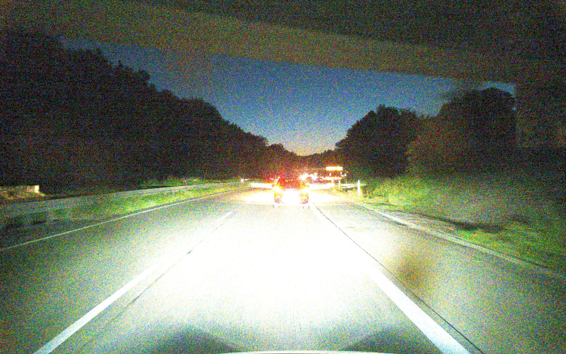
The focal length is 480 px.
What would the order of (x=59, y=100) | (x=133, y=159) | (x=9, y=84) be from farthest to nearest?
(x=133, y=159) → (x=59, y=100) → (x=9, y=84)

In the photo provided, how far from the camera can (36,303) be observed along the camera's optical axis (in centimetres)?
561

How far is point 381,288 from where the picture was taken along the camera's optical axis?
264 inches

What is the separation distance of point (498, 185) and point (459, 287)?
17049mm

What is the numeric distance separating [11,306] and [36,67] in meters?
57.8

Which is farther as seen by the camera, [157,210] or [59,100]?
[59,100]

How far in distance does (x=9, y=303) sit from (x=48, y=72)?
189ft

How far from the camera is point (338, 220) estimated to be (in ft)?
57.4

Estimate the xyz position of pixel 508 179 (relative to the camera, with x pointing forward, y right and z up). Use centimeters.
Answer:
(2216, 1031, -25)

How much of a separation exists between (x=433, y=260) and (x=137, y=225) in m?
9.09

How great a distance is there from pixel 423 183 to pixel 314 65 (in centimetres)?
1313

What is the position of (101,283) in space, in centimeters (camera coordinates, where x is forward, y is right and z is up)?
(672, -263, -147)

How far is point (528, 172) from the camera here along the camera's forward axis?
21619 mm

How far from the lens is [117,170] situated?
6965cm

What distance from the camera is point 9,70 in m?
52.7

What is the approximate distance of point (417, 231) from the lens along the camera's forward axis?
1449cm

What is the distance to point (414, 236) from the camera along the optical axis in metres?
12.9

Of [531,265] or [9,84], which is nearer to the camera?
[531,265]

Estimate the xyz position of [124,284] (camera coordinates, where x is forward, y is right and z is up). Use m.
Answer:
(6.66, -2.28, -1.47)

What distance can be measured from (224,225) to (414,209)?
12226 millimetres

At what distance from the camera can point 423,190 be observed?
1065 inches

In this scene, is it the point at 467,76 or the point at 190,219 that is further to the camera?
the point at 467,76

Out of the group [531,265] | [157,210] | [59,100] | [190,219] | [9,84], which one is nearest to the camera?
[531,265]
